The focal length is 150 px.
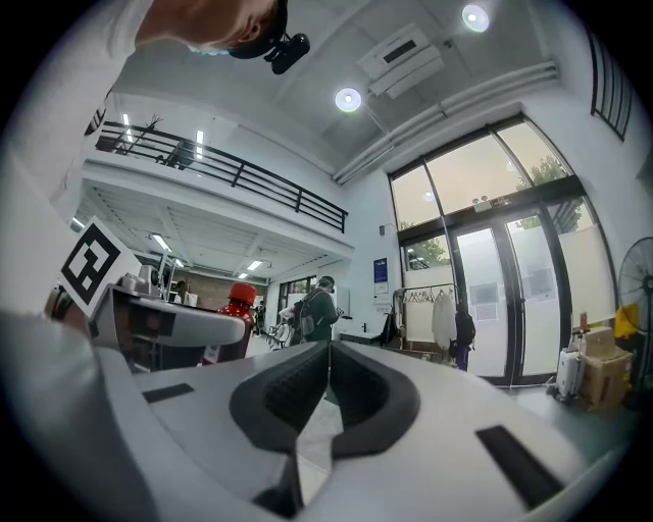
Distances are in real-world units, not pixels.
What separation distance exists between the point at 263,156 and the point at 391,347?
4507 mm

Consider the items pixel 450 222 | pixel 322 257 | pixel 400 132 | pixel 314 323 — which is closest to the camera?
pixel 314 323

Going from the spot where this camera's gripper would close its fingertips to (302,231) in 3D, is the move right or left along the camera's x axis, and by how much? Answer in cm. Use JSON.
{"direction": "left", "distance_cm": 49.1}

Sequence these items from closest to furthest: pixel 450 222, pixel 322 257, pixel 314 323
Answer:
1. pixel 314 323
2. pixel 450 222
3. pixel 322 257

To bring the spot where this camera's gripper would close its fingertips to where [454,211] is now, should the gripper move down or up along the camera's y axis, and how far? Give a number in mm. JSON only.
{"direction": "up", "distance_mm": 984}

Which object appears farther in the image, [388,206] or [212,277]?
[212,277]

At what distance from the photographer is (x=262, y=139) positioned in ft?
9.647

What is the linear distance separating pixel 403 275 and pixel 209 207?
346.9cm

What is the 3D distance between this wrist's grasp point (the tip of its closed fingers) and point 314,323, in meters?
1.690

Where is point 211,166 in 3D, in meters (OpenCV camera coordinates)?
(-2.079, -1.751, 2.054)

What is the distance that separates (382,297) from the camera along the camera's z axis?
2.679 meters

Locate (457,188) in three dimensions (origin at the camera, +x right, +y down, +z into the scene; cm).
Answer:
(235.7, -142.3, 216.4)

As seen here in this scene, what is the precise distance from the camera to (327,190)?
3.839 m

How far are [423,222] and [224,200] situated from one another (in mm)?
3445

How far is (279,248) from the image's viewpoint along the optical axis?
12.541 ft

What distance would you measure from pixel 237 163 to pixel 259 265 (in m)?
2.663

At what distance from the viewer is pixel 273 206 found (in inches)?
96.93

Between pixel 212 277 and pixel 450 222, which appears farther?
pixel 212 277

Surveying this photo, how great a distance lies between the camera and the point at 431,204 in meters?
2.560

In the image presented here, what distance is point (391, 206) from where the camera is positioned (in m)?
3.110

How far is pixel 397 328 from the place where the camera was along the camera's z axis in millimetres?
2259

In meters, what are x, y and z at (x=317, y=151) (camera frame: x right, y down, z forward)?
(-0.331, -3.319, 3.869)

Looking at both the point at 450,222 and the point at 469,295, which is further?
the point at 450,222

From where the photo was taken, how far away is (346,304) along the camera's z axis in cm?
318.5

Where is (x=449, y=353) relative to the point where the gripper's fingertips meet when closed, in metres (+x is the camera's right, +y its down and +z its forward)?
(1.584, 1.102, 1.444)

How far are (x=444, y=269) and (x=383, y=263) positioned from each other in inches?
42.95

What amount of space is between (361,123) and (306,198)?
265.5cm
